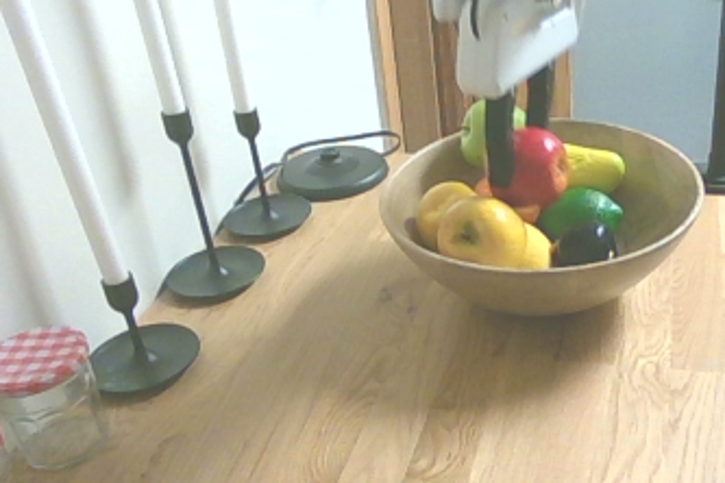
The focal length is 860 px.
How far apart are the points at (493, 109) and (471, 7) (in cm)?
11.1
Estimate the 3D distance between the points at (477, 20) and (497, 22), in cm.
1.5
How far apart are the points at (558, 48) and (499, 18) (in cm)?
14.1
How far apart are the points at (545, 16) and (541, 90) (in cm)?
7.8
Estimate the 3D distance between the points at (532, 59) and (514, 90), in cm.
3.1
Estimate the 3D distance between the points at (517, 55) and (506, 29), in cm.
3.6
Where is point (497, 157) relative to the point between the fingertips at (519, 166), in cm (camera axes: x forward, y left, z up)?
-4.5, 2.2, 0.4
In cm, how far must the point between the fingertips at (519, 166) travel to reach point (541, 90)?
7.4
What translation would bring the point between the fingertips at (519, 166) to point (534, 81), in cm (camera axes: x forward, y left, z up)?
-0.9, -1.4, 7.9
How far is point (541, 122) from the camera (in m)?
0.83
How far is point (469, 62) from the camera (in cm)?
68.5
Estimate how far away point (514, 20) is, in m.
0.69
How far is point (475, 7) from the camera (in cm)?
65.9
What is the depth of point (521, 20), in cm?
71.1
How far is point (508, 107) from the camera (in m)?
0.74
